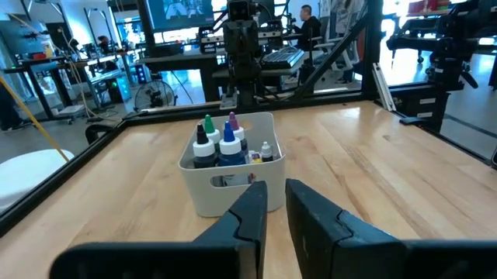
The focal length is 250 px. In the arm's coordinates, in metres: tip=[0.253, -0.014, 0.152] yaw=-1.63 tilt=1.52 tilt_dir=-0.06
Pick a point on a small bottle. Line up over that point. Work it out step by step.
Small bottle: pixel (206, 158)
Spot straight below the gripper: below the picture
Offset right in the picture ≈ -0.075 m
Offset up in the picture ≈ 0.195 m
Picture right, in the arm's axes = (cos(yaw), sin(yaw)) = (cos(-1.63), sin(-1.63)) = (-0.059, -0.998)
Picture up, in the arm's axes = (-sin(yaw), cos(yaw)) = (0.998, -0.059)
Move = offset right × picture right + offset up × picture up = -0.075 × (-0.059, -0.998) + 0.195 × (0.998, -0.059) = (0.199, 0.063) m
New position = tip + move = (0.253, -0.014) + (0.199, 0.063) = (0.452, 0.049) m
Distance to move = √(0.199² + 0.063²) = 0.209 m
Lined up to begin with (within 0.02 m)? 0.209 ≥ 0.02, so no
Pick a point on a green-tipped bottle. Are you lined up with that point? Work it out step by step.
Green-tipped bottle: pixel (213, 132)
Spot straight below the gripper: below the picture
Offset right in the picture ≈ -0.068 m
Offset up in the picture ≈ 0.237 m
Picture right, in the arm's axes = (cos(yaw), sin(yaw)) = (cos(-1.63), sin(-1.63)) = (-0.059, -0.998)
Picture up, in the arm's axes = (-sin(yaw), cos(yaw)) = (0.998, -0.059)
Move = offset right × picture right + offset up × picture up = -0.068 × (-0.059, -0.998) + 0.237 × (0.998, -0.059) = (0.241, 0.054) m
New position = tip + move = (0.253, -0.014) + (0.241, 0.054) = (0.494, 0.040) m
Distance to move = √(0.241² + 0.054²) = 0.247 m
Lined up (within 0.02 m)? 0.247 ≥ 0.02, so no
